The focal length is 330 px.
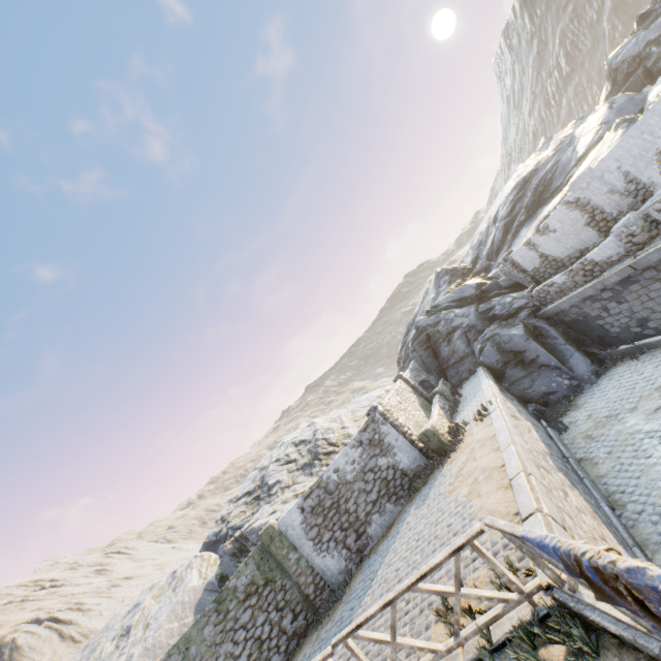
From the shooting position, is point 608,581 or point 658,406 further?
point 658,406

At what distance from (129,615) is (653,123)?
29.8m

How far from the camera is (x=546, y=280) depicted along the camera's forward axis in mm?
16656

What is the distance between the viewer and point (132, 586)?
40656 millimetres

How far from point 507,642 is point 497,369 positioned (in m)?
15.2

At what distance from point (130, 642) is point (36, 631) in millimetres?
31079

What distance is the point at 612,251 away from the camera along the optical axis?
467 inches

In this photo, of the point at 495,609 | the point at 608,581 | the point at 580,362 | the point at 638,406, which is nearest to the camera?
the point at 608,581

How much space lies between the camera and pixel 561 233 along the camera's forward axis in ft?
46.0

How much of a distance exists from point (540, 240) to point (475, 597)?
15066mm

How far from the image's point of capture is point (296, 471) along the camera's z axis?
19.8m

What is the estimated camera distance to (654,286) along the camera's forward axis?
11422 millimetres

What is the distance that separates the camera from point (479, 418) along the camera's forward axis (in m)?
12.0

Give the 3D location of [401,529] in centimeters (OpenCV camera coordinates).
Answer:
(228, 642, 1067)

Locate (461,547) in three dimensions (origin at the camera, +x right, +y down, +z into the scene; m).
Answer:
(1.84, 3.06, 4.65)

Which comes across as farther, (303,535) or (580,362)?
(580,362)

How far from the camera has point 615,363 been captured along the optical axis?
1416cm

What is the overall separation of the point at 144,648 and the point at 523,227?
102 feet

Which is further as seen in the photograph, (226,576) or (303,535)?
(226,576)

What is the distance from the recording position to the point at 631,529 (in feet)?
26.6

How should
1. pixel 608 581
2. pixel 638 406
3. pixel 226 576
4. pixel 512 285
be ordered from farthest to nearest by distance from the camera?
1. pixel 512 285
2. pixel 226 576
3. pixel 638 406
4. pixel 608 581

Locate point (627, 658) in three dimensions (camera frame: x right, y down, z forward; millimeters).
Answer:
(2880, 3180, 3205)

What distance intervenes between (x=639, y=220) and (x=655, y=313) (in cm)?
365
